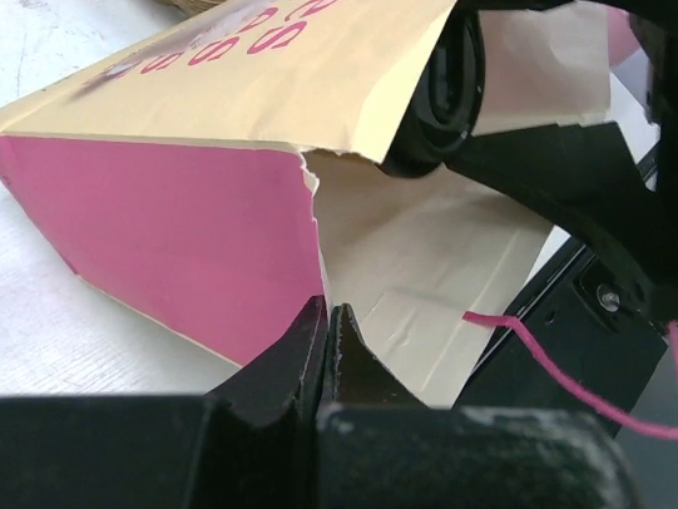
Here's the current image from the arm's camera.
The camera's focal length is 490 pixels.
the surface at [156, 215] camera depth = 17.8 centimetres
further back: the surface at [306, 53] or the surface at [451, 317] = the surface at [451, 317]
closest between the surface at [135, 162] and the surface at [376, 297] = the surface at [135, 162]
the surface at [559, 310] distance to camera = 48.1 centimetres
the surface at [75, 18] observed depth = 40.0 centimetres
